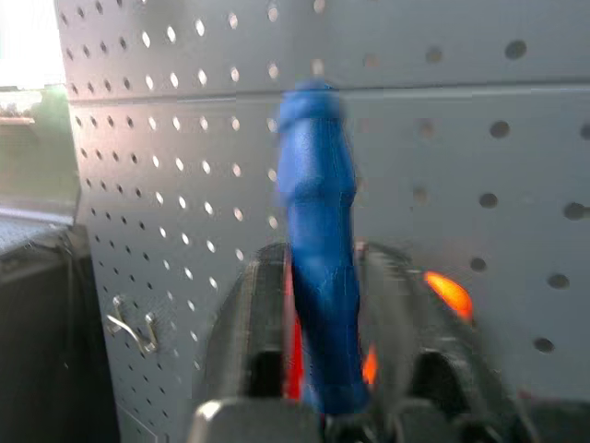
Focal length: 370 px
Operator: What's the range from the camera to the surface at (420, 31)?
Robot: 14.6 centimeters
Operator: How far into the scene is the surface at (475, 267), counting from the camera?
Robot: 16.1 centimeters
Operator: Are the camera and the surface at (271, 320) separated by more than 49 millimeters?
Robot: yes
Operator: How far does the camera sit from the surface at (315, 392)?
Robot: 9.7 centimeters
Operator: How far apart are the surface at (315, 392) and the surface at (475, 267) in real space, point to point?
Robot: 10.1 centimeters
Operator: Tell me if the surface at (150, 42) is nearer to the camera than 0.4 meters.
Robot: yes
